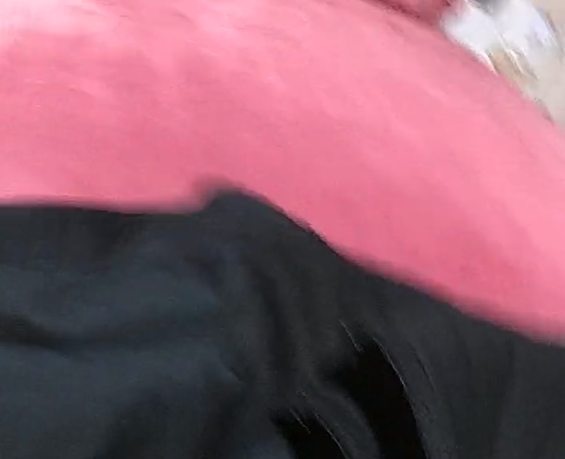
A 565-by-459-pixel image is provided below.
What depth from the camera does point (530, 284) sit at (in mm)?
335

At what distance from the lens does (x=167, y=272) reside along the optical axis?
17.2 centimetres

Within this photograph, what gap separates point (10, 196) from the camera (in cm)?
19.5

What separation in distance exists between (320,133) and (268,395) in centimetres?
24.8

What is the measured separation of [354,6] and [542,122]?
54.5 cm

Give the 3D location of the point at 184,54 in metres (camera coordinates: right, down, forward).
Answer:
(-0.080, -0.150, 0.393)

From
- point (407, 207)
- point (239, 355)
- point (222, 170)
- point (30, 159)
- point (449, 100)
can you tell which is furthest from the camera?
point (449, 100)

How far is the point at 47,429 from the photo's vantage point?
0.370ft

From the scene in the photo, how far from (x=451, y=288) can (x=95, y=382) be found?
21.2 cm

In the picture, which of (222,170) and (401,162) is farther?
(401,162)

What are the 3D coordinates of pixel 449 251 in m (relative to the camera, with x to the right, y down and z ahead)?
(0.108, 0.011, 0.310)

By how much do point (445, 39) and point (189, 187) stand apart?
156.7 centimetres

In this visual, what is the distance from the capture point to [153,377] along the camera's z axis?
13.6 cm

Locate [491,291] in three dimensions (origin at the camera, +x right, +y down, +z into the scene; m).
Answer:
(0.134, 0.035, 0.298)

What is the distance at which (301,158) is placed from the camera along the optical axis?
31.9 centimetres

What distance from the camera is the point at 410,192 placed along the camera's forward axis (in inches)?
13.75

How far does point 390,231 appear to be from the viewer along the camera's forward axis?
29.3 cm

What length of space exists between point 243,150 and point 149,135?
0.187 feet

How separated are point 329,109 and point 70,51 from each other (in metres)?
0.212

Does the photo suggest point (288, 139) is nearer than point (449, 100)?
Yes

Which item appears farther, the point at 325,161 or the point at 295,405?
the point at 325,161

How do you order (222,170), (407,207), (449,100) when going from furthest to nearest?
(449,100), (407,207), (222,170)

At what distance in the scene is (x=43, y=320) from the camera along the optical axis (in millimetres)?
140
